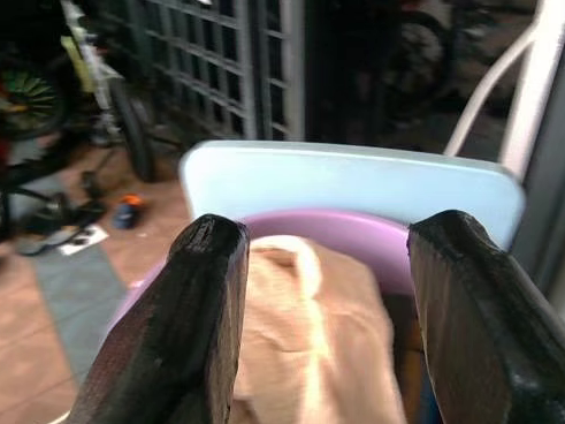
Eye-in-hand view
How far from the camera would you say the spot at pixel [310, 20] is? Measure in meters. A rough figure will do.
1.09 m

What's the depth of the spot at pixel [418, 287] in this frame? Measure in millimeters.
98 mm

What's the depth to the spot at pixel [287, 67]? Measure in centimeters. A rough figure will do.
117 cm

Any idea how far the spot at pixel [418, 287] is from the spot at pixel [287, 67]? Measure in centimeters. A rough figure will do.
114 cm

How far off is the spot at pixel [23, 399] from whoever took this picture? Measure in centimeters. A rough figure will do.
97 cm

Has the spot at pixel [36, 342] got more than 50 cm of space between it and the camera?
yes

